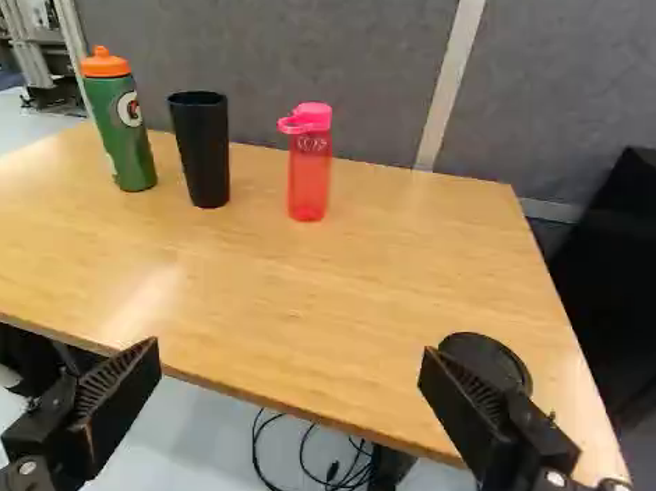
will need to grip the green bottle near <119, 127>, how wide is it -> about 7.4 centimetres
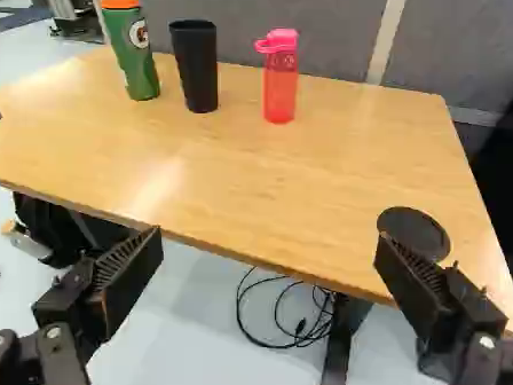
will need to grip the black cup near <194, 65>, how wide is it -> about 7.6 centimetres
